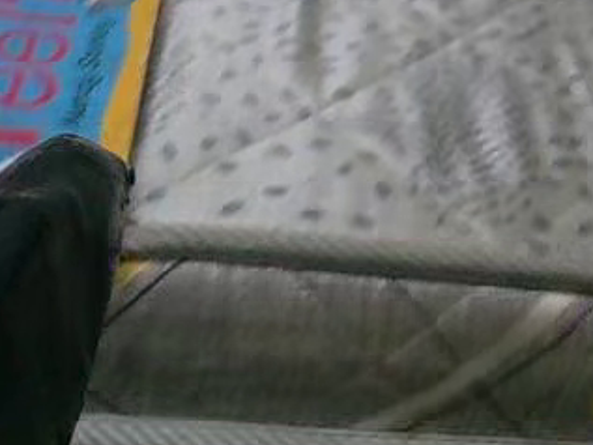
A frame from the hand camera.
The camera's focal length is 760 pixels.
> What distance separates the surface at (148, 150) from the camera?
approximately 11.0 inches
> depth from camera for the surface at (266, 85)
approximately 12.3 inches
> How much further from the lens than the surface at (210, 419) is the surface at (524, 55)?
approximately 3.0 inches
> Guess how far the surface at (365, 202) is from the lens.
approximately 10.9 inches
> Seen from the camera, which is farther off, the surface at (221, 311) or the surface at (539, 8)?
the surface at (539, 8)
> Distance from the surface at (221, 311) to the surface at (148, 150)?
approximately 2.6 inches
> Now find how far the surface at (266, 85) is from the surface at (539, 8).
approximately 6.4 inches
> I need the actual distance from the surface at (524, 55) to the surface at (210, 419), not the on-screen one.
approximately 8.5 inches
